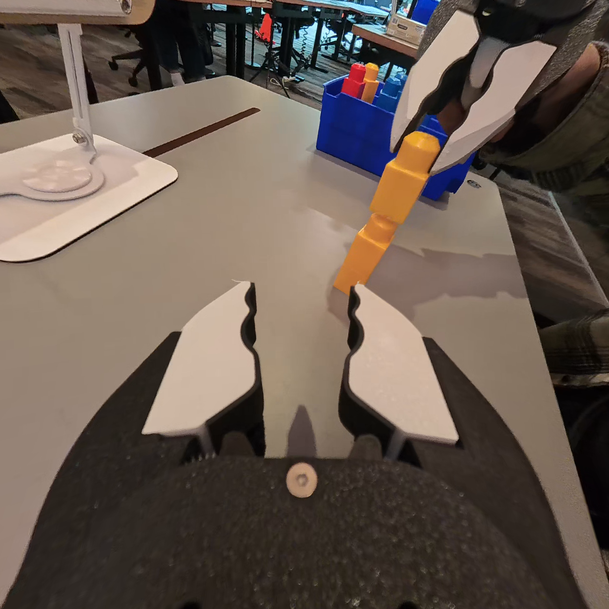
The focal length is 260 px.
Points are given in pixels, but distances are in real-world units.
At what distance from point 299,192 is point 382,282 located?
0.20 metres

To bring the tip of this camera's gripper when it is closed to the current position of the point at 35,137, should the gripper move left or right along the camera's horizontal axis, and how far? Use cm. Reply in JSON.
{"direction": "left", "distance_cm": 35.8}

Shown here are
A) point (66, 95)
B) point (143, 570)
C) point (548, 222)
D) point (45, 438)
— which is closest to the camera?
point (143, 570)

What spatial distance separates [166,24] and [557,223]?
3.88 m

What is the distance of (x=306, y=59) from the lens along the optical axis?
3.85 metres

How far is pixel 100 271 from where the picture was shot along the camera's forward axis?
0.791 ft

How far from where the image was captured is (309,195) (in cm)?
40.7

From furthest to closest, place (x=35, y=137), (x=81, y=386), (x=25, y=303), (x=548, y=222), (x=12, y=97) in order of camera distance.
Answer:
(x=548, y=222) > (x=12, y=97) > (x=35, y=137) > (x=25, y=303) > (x=81, y=386)

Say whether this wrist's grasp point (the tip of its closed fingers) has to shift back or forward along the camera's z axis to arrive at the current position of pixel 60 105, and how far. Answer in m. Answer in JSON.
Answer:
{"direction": "forward", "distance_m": 1.678}

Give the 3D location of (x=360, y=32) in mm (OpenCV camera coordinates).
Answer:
(294, -1423, 1336)

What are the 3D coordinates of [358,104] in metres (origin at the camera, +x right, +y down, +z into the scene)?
(0.092, -0.338, 0.432)

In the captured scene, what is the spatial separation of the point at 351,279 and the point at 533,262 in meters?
2.43

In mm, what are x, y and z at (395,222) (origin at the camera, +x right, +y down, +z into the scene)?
(75, -68, 212)

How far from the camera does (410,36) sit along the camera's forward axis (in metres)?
1.41

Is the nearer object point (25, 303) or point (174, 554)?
point (174, 554)

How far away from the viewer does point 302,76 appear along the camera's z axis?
369.7cm

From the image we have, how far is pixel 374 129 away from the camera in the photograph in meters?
0.45

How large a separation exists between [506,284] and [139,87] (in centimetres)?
323.9

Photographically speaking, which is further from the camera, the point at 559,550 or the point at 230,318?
the point at 230,318

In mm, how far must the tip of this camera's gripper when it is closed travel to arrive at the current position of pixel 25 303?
236

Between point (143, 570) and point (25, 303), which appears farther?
point (25, 303)

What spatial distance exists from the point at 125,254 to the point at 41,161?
184 mm

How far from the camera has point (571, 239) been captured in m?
2.38

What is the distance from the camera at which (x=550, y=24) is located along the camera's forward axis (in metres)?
0.16

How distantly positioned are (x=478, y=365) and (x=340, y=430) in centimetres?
17.6

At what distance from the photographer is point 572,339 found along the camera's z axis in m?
0.37

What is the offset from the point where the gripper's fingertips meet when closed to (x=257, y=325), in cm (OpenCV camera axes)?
(-4.4, 3.0, 9.9)
